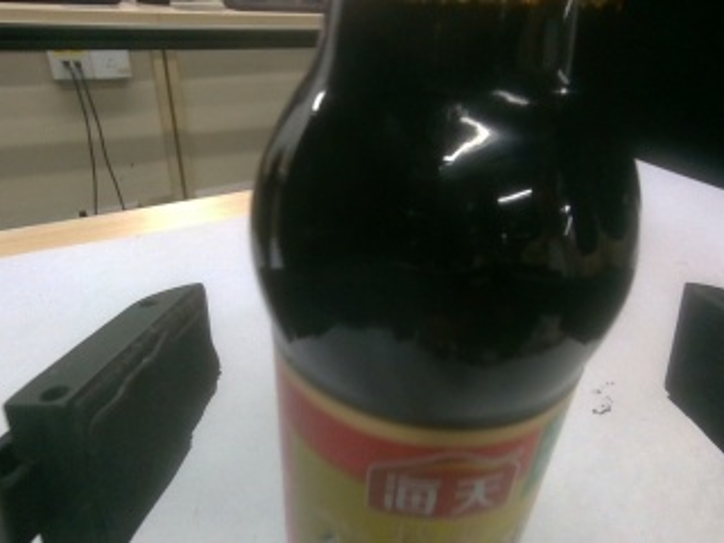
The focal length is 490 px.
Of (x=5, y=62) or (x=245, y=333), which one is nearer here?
(x=245, y=333)

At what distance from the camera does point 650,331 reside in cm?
31.3

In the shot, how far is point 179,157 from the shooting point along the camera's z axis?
4.783 feet

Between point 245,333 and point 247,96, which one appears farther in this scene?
point 247,96

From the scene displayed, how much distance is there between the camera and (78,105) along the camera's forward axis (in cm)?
123.8

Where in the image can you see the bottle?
(442, 261)

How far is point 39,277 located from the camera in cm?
33.7

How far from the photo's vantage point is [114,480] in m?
0.07

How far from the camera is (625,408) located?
10.01 inches

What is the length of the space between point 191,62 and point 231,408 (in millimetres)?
1354

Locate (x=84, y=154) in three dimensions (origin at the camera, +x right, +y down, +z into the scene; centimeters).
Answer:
(-71.1, -30.0, 129.8)

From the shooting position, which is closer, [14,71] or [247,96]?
[14,71]

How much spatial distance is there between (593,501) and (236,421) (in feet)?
0.55

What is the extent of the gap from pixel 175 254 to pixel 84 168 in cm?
113.7

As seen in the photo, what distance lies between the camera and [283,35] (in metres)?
1.09

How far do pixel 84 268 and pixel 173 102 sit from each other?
3.865 feet

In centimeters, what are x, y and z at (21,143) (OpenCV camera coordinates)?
(-80.8, -30.4, 120.8)

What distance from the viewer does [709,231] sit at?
44.8cm
